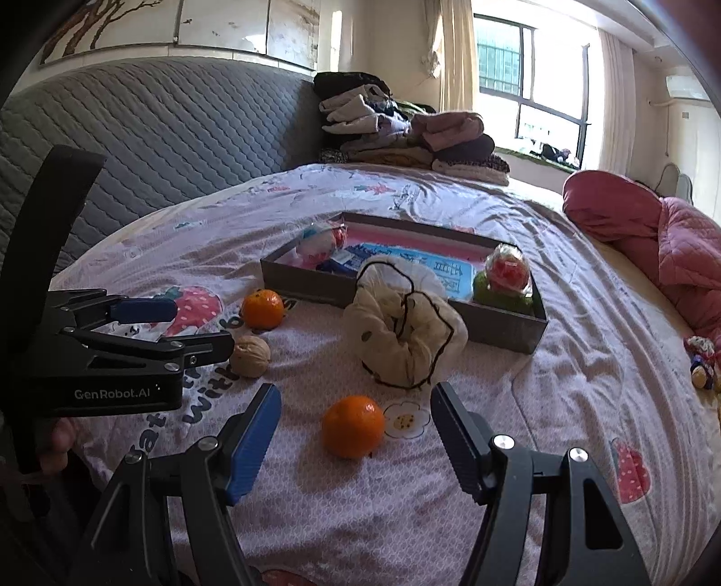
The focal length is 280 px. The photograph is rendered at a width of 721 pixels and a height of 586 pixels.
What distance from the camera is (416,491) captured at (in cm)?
13.2

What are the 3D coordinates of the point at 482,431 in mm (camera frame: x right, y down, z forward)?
(43, 40, 82)

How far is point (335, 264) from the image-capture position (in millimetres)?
295

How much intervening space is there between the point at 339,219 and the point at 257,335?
29.1 centimetres

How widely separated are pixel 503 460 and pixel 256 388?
173mm

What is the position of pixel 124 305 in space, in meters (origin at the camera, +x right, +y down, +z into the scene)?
(-0.169, -0.007, 0.147)

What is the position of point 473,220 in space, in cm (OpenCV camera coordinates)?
(25.4, -20.9, 54.5)

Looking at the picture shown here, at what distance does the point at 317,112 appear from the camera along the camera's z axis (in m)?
1.21

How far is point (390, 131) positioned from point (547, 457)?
4.890 ft

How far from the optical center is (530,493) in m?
0.05

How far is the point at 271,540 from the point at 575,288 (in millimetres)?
476

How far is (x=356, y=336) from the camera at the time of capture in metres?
0.20

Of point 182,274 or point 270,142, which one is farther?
point 270,142

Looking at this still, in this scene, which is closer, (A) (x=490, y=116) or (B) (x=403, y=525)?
(B) (x=403, y=525)

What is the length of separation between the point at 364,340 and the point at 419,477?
3.89 inches

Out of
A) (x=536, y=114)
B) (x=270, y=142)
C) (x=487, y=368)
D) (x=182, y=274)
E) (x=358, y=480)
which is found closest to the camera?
(x=358, y=480)

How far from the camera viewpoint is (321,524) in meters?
0.11

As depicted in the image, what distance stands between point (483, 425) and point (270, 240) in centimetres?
39.5

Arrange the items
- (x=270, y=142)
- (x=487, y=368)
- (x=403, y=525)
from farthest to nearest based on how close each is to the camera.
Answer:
(x=270, y=142) → (x=487, y=368) → (x=403, y=525)

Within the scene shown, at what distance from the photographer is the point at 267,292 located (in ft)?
0.80

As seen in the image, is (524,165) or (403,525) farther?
(524,165)

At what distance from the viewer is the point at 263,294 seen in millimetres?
240

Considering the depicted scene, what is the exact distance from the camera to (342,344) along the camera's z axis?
0.738 ft
